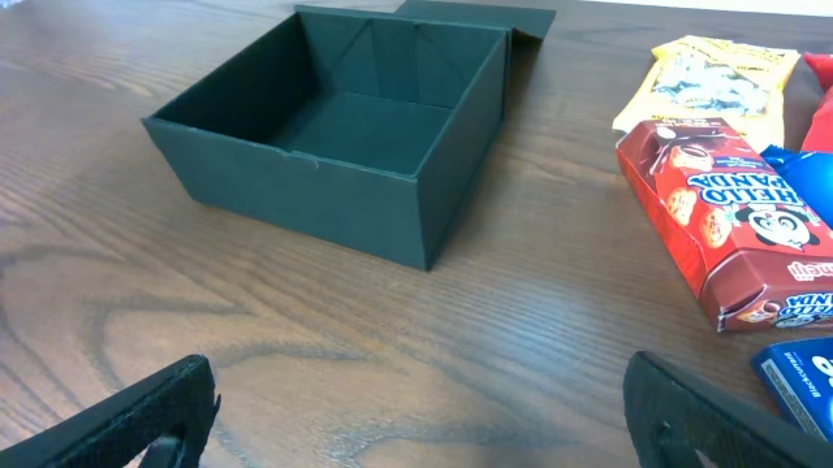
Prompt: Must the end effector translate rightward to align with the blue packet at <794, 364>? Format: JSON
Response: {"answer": true}

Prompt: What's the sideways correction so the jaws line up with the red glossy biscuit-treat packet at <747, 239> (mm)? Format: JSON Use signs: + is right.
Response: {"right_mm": 166}

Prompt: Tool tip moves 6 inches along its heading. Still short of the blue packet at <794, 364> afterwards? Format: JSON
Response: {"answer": false}

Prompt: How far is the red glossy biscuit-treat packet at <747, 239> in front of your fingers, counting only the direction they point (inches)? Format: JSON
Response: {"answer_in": 4.6}

